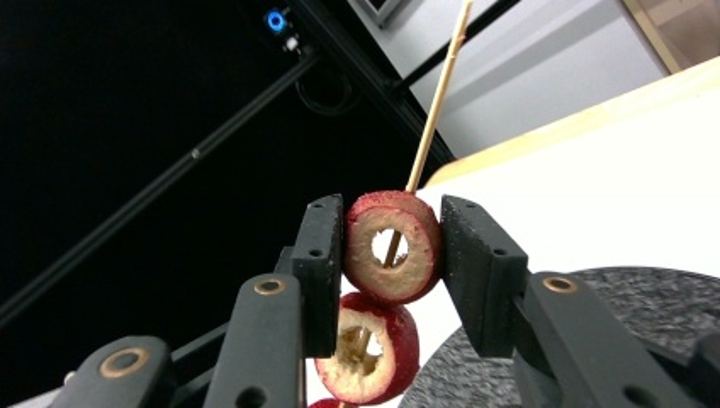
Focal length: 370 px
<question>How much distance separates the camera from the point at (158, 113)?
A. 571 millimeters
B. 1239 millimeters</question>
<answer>B</answer>
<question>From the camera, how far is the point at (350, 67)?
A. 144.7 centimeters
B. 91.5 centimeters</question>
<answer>A</answer>
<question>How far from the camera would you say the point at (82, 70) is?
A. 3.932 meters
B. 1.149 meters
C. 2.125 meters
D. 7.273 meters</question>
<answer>B</answer>
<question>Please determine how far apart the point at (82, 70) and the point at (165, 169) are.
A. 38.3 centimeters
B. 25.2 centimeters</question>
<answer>A</answer>
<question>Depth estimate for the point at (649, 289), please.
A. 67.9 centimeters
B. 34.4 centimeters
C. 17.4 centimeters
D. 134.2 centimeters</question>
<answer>C</answer>
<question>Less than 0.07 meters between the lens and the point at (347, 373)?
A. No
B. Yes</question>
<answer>A</answer>
